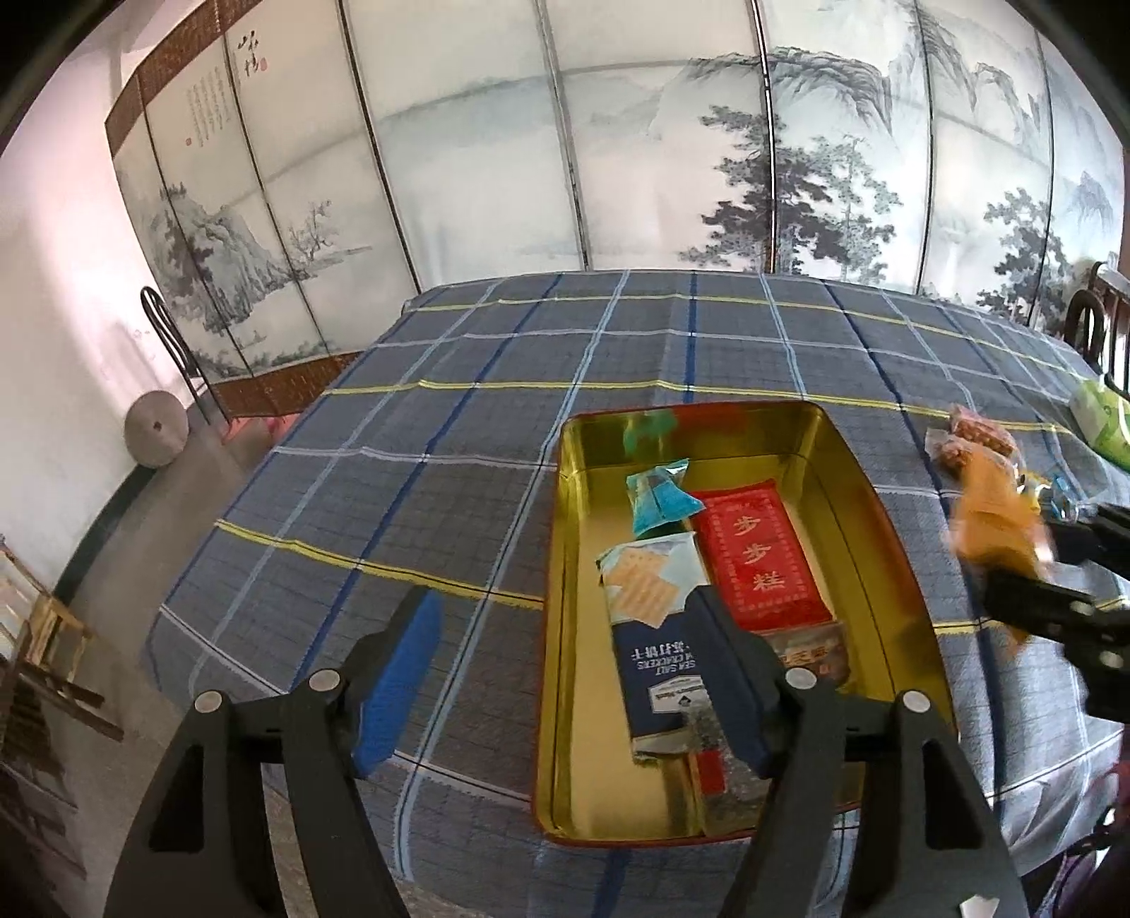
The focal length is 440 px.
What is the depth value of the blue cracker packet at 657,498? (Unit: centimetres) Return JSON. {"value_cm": 25.1}
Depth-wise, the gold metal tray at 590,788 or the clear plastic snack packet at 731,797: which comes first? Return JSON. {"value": "clear plastic snack packet"}
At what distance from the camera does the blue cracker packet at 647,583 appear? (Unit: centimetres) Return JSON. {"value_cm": 21.8}
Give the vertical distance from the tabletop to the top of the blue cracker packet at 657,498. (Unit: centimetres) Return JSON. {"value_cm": 2.6}
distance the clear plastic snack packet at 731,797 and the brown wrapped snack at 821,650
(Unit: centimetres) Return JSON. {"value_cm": 8.1}
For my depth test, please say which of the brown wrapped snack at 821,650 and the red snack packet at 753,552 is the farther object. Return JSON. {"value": "red snack packet"}
